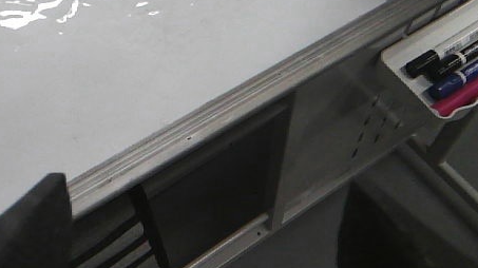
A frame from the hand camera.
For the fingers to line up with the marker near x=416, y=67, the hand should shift 0.208 meters right.
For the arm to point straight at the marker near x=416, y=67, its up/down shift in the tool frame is 0.108 meters down.
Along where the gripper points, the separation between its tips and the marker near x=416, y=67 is 0.374 meters.
